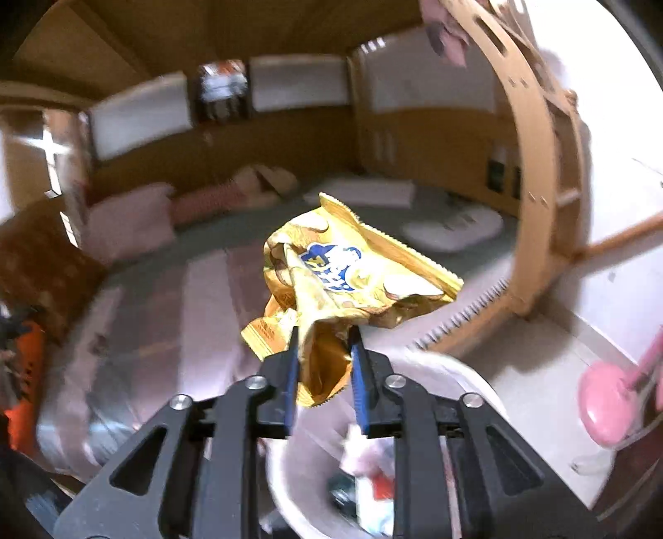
Compute the depth of the spot at [173, 314] in camera coordinates. No need to be exact.
Answer:
22 inches
What's the range from the camera to the spot at [264, 68]? No need to be exact.
Answer:
49 inches
Which is further off, the spot at [405, 358] or the spot at [218, 280]?
Answer:
The spot at [218, 280]
Calculate the distance from the spot at [173, 314] to the spot at [264, 68]. No need to be exact.
Answer:
63 inches
what is distance of the spot at [167, 278] to the camera
No need to be exact.
Answer:
28 inches
the spot at [174, 242] vs the spot at [232, 183], which is further away
Answer:
The spot at [232, 183]
